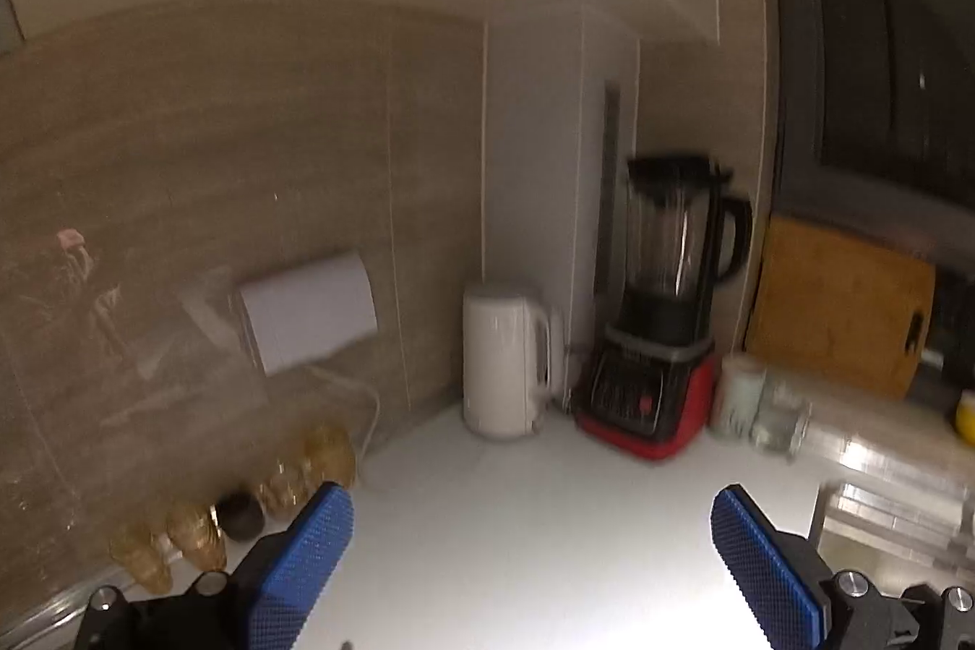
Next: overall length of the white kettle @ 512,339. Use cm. 25.3 centimetres.
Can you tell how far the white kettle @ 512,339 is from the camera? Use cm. 68.1 centimetres.
